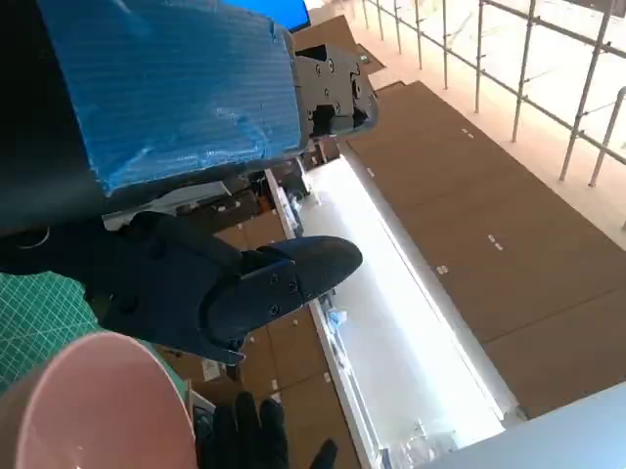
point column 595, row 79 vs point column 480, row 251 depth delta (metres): 0.51
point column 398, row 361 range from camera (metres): 2.01
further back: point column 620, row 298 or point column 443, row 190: point column 443, row 190
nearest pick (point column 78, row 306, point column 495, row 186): point column 78, row 306
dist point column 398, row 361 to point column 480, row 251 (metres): 0.74
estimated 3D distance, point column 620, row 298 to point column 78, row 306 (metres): 2.06
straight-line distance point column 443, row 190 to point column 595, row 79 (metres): 1.33
